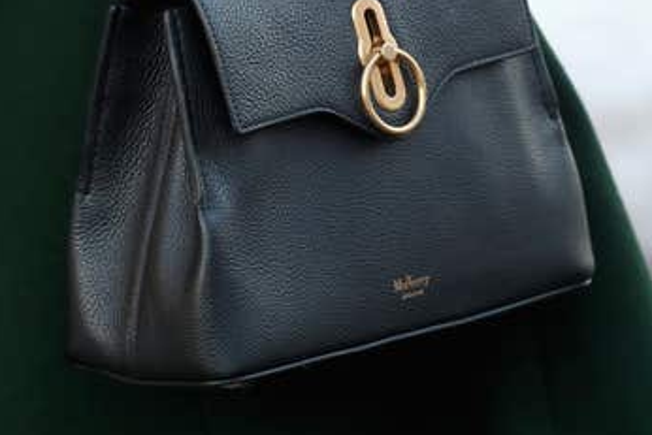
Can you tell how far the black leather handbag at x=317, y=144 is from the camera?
Around 127.3 centimeters.

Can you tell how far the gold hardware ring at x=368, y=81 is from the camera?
Around 127.4 centimeters.

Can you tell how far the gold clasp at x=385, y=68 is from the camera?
Around 129.3 centimeters.

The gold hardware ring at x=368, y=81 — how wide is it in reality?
Looks like 4.1 centimeters.

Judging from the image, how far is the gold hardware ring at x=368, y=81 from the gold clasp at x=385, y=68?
~2.1 centimeters

